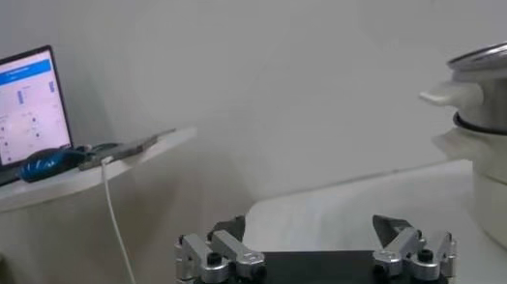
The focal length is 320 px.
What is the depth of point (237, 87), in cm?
69.4
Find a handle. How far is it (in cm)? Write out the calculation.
Pixel: (461, 95)
Edges: (419, 95), (483, 95)
Apparent span = 483 − 419 = 64 px
Real span ≈ 7.0 cm
Depth = focal length × real span ÷ apparent span = 320 × 7.0 ÷ 64 = 35.0 cm
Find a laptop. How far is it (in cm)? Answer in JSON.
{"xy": [24, 123], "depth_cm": 68.6}
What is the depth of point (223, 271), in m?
0.157
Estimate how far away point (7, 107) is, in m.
0.692
